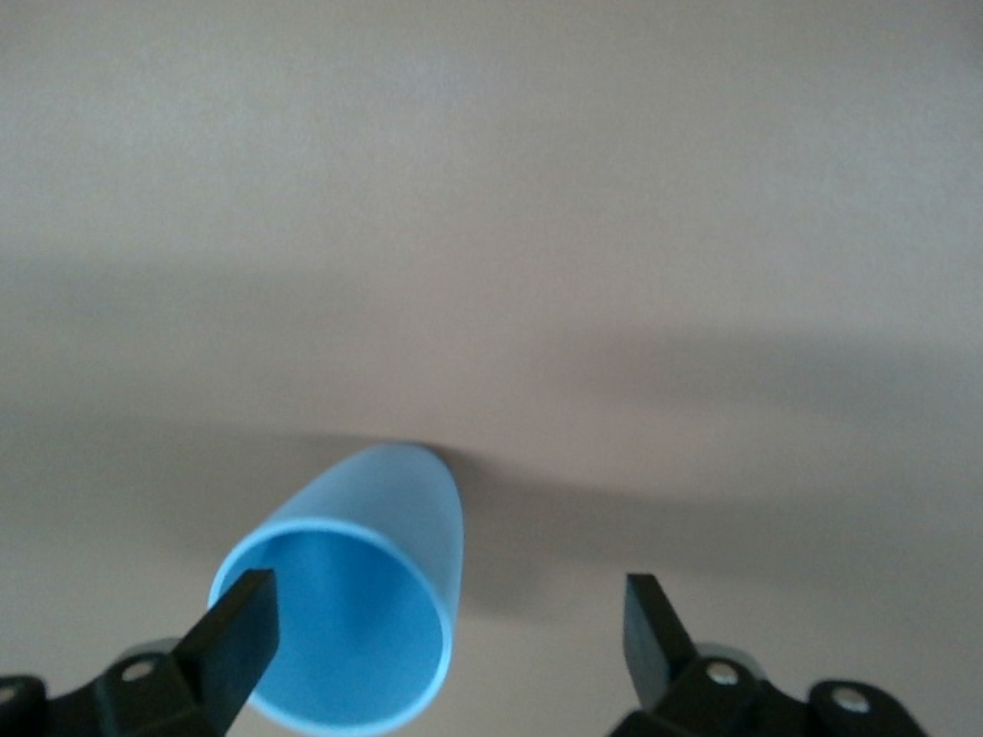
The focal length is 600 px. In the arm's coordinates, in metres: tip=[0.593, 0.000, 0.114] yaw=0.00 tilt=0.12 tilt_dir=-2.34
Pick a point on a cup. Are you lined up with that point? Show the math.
Cup: pixel (374, 576)
Spot straight below the gripper: (490, 448)
Error right in the image ≈ -0.050 m
Error up in the image ≈ -0.050 m
Image right, in the arm's axes = (cos(yaw), sin(yaw)) = (cos(0.00), sin(0.00)) = (1.000, 0.000)
Image up, in the arm's axes = (-sin(yaw), cos(yaw)) = (0.000, 1.000)
Move = error right × image right + error up × image up = -0.050 × (1.000, 0.000) + (-0.050) × (0.000, 1.000) = (-0.050, -0.050) m
Goal = tip + move = (0.593, 0.000) + (-0.050, -0.050) = (0.543, -0.050) m
Distance to move = √((-0.050)² + (-0.050)²) = 0.071 m
Lined up (within 0.02 m)? 0.071 ≥ 0.02, so no
